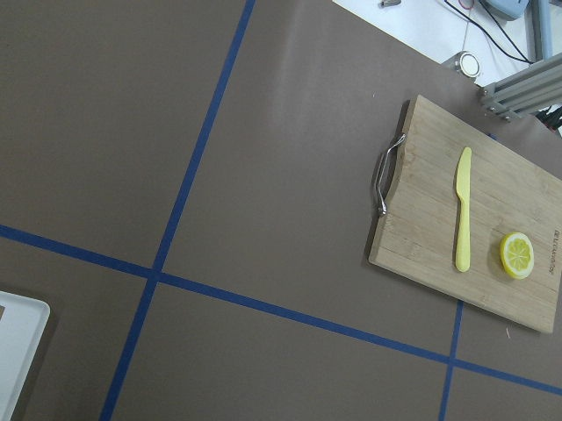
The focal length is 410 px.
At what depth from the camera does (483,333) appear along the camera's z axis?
1.861ft

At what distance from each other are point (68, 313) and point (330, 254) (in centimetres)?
28.4

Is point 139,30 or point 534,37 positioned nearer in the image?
point 139,30

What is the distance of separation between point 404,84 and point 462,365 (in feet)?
1.277

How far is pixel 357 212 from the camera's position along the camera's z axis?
1.678ft

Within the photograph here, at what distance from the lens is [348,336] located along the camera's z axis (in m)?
0.487

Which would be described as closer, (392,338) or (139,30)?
(139,30)

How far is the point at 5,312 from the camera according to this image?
358 mm

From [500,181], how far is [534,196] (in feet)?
0.235

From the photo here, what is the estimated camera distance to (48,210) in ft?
1.256

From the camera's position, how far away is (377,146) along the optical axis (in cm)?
53.4

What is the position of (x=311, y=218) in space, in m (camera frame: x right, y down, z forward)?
(0.036, 0.007, 0.486)

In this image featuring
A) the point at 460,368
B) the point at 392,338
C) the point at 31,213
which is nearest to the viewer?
the point at 31,213

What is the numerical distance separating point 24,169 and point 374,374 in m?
0.440

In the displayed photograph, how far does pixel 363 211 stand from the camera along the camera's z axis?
0.515 m

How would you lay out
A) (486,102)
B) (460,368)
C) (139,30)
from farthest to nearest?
(486,102) → (460,368) → (139,30)

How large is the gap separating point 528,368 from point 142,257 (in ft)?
1.844

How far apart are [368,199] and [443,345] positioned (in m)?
0.218

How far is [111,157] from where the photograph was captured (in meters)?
0.409

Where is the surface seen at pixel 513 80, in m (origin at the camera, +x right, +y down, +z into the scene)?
(0.324, -0.186, 0.569)

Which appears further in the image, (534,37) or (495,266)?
(534,37)

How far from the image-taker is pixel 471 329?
561 millimetres

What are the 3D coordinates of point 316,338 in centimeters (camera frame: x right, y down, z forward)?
(4.0, 14.5, 47.1)
